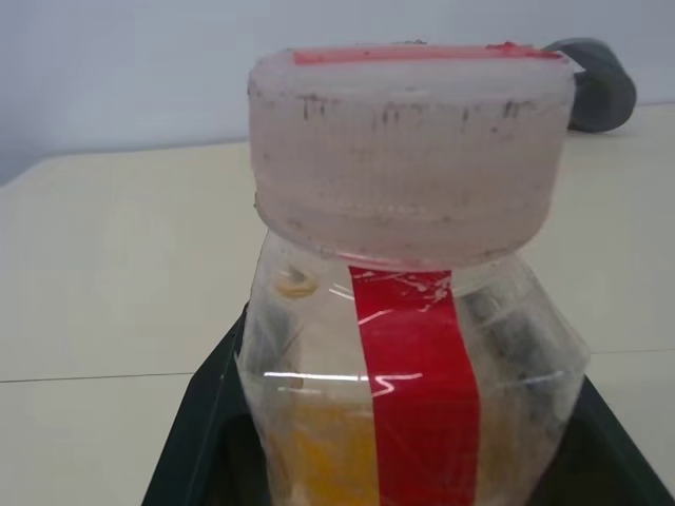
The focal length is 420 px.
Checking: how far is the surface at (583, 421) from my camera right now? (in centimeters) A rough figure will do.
6cm
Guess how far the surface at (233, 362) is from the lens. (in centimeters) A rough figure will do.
7cm
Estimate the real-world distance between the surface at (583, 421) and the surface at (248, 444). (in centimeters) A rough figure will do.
5cm
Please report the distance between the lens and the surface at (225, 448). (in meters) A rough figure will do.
0.06m
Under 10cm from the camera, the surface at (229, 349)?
yes
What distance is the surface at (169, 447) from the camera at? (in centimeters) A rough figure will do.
6cm
